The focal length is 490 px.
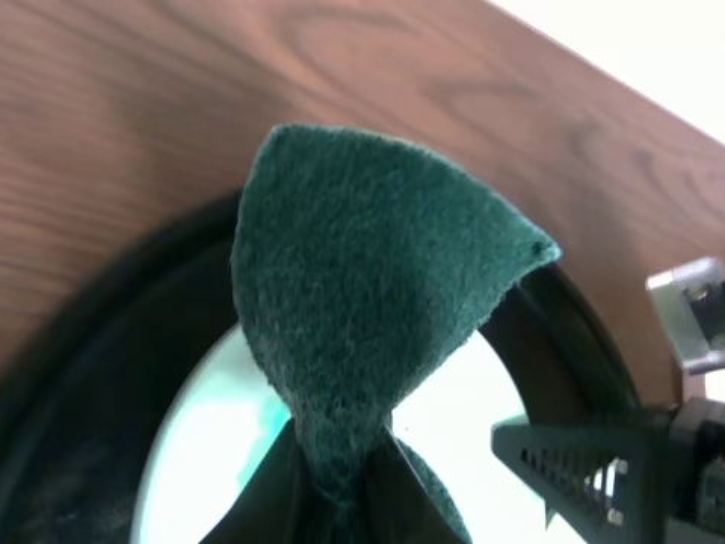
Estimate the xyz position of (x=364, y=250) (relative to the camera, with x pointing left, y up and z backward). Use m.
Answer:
(0.000, 0.004, -0.087)

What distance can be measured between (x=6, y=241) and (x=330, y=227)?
0.142m

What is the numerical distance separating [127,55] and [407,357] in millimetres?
196

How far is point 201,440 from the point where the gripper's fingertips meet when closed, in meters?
0.103

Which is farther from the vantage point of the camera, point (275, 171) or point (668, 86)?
point (668, 86)

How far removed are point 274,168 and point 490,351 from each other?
20.3cm

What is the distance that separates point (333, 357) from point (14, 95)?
178 millimetres

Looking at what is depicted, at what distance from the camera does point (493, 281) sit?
93 millimetres

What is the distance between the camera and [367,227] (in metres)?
0.089

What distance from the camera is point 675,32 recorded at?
0.382 metres

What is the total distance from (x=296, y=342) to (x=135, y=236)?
0.135 m

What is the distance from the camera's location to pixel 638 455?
0.644ft

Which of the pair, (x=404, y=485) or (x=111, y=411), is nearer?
(x=404, y=485)

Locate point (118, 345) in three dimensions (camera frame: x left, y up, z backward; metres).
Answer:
(0.089, -0.027, -0.173)

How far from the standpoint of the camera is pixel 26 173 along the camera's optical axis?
173 millimetres

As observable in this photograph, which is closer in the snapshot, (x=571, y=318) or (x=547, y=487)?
(x=547, y=487)

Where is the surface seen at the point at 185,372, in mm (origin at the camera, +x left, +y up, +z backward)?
(68, -39, -184)

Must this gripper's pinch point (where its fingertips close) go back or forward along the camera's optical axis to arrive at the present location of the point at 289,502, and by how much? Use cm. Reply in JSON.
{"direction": "back", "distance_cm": 3.2}

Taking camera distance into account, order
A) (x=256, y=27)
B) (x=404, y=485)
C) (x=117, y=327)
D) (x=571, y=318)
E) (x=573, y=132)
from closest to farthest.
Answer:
(x=404, y=485) < (x=117, y=327) < (x=256, y=27) < (x=571, y=318) < (x=573, y=132)

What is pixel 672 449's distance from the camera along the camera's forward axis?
7.52 inches

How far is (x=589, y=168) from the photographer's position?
0.380 meters

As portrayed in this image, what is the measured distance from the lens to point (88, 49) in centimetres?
19.6

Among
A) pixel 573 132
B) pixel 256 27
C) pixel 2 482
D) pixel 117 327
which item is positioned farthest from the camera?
pixel 573 132

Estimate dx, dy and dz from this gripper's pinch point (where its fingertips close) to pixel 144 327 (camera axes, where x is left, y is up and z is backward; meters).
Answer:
(0.076, 0.013, -0.084)

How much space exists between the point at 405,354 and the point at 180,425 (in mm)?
126

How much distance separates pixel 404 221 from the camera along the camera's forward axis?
0.294ft

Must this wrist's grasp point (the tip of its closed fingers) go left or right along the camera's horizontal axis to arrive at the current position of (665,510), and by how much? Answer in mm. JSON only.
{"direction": "right", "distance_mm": 120}
